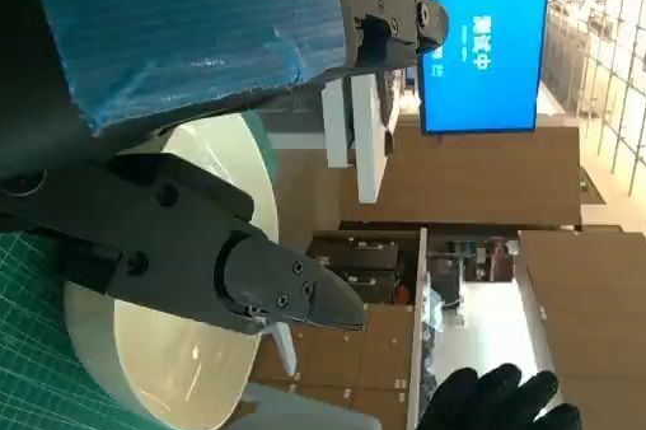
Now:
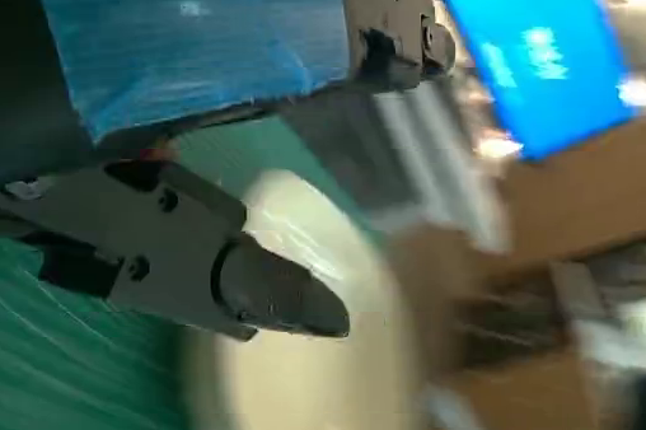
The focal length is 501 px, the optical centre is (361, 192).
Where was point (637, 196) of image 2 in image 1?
[507, 192]
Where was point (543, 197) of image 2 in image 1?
[430, 166]
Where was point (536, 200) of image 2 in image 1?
[422, 166]
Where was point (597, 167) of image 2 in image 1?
[484, 155]
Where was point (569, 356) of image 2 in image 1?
[402, 311]
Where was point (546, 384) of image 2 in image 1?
[374, 330]
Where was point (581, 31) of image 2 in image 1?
[521, 35]
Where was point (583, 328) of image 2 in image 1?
[421, 290]
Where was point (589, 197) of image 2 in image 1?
[468, 179]
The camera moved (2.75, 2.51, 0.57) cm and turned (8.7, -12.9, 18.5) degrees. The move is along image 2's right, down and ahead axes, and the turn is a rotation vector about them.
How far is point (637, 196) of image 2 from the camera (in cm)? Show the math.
Match in image 1: (507, 192)
Lens distortion: small
Without the rotation = (507, 192) rotated by (-8.7, 12.9, -18.5) degrees = (644, 200)
Shift in x = 644 − 637 = 7 px, too small to triangulate
Estimated depth ≈ 322.5 cm
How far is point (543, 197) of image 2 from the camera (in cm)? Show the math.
Match in image 1: (430, 166)
Lens distortion: small
Without the rotation = (430, 166) rotated by (-8.7, 12.9, -18.5) degrees = (549, 201)
Shift in x = 549 − 543 = 6 px, too small to triangulate
Estimated depth ≈ 352.2 cm
